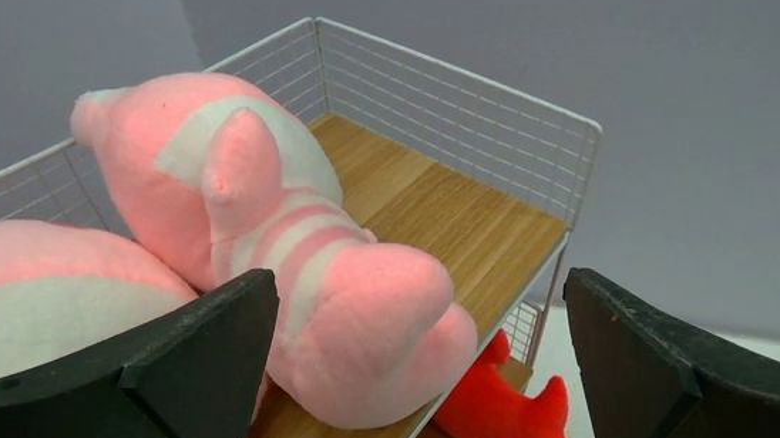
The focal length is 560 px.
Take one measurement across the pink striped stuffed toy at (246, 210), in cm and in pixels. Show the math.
Physical span: about 16.8 cm
Opposite edges: (126, 89), (432, 398)
Span in pixels = sqrt((432 - 126)^2 + (398 - 89)^2) = 435 px
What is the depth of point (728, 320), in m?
0.755
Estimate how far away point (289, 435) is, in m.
0.227
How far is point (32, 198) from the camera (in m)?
0.252
